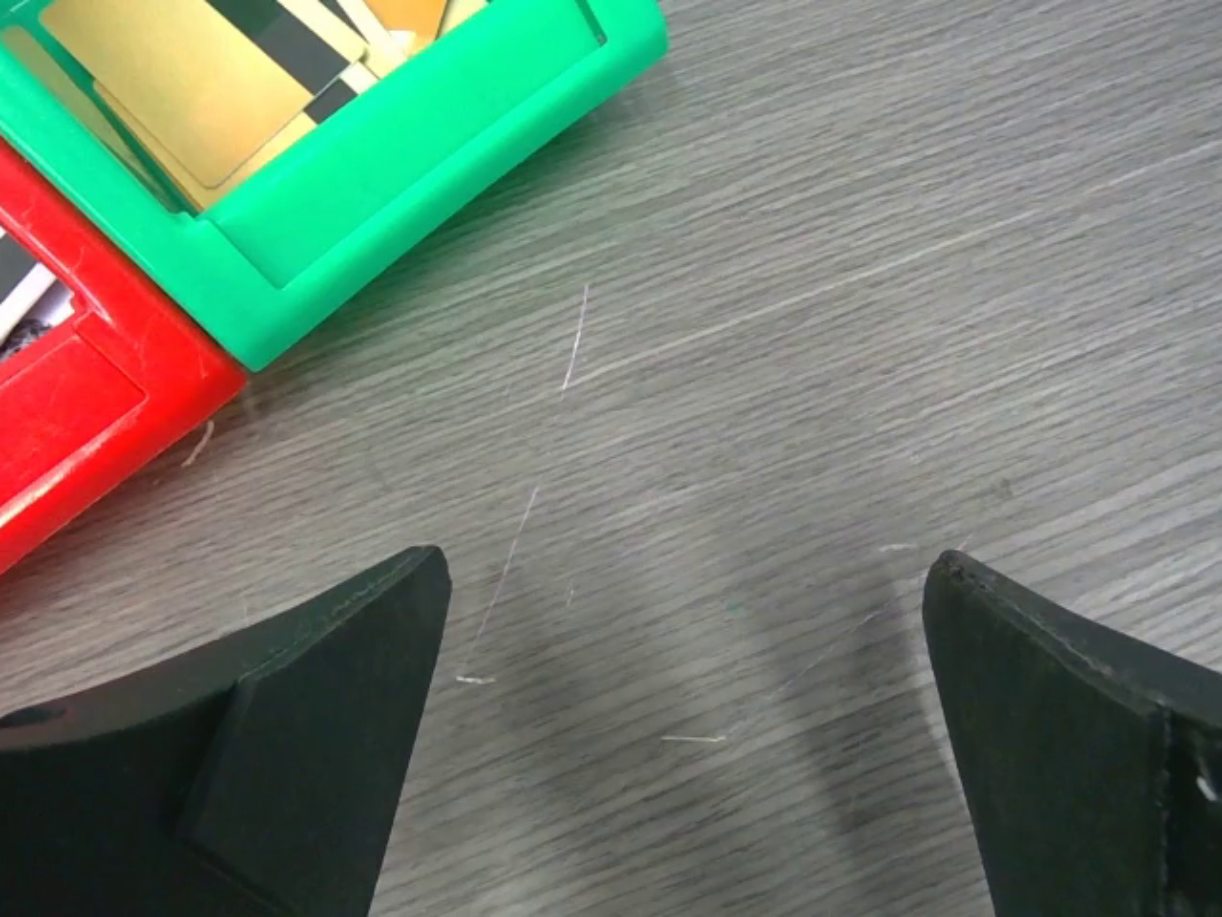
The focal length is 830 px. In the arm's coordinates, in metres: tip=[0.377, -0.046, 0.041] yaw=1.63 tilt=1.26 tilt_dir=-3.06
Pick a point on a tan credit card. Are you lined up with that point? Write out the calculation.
Tan credit card: at (207, 94)
Going straight down, the gripper lands at: (689, 604)
Gap right in the picture ≈ -0.121 m
Gap up in the picture ≈ 0.126 m
Picture right, in the arm's axes = (cos(yaw), sin(yaw)) = (cos(1.63), sin(1.63)) = (-0.059, 0.998)
Picture up, in the arm's axes = (-sin(yaw), cos(yaw)) = (-0.998, -0.059)
Move = gap right * picture right + gap up * picture up = -0.121 * (-0.059, 0.998) + 0.126 * (-0.998, -0.059) = (-0.119, -0.128) m
Goal = tip + move = (0.377, -0.046) + (-0.119, -0.128) = (0.258, -0.174) m
Length of the move = sqrt((-0.119)^2 + (-0.128)^2) = 0.175 m
Lined up (within 0.02 m)? 0.175 >= 0.02, so no
